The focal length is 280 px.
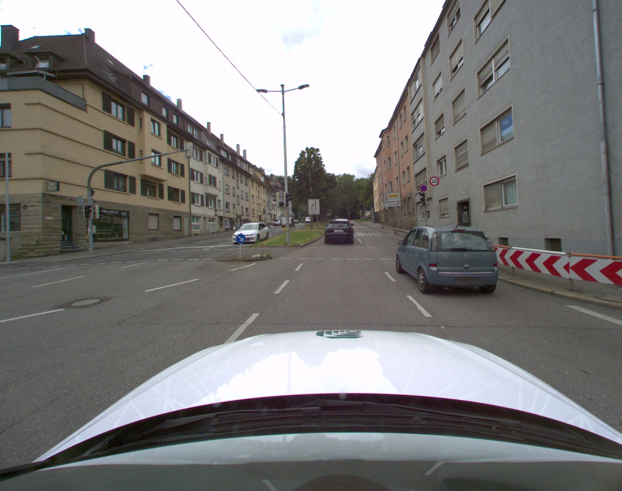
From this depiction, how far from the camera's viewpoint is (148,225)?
2756 centimetres

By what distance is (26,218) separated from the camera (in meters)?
18.3

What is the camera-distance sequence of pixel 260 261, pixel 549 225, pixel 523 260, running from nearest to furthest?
pixel 523 260, pixel 549 225, pixel 260 261

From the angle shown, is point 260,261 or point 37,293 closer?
point 37,293

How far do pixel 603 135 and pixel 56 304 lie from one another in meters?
13.3

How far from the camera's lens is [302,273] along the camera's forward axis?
904 centimetres

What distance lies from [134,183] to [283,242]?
56.3 ft

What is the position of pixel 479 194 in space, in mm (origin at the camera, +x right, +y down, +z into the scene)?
(8308, -2491, 12801)

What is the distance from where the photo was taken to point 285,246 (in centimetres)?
1656

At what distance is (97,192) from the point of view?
21945 mm

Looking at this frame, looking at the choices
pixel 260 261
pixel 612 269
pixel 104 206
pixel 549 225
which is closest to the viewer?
pixel 612 269

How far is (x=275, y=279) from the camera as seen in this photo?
8.15 meters

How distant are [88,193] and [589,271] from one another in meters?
23.9

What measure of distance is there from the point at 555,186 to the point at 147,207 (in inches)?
1184

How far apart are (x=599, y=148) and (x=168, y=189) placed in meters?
33.2

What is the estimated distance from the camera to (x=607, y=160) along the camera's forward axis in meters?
6.29

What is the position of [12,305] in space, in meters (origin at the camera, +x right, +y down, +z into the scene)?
(-6.04, 1.18, 6.34)

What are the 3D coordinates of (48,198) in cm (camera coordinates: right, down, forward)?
(-1612, -292, 1854)

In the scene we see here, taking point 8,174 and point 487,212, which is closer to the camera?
point 487,212

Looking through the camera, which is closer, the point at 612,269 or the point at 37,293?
the point at 612,269

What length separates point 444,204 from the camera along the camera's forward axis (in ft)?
57.7

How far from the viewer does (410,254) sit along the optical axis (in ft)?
24.5

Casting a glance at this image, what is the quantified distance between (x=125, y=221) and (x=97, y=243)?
3.47 meters
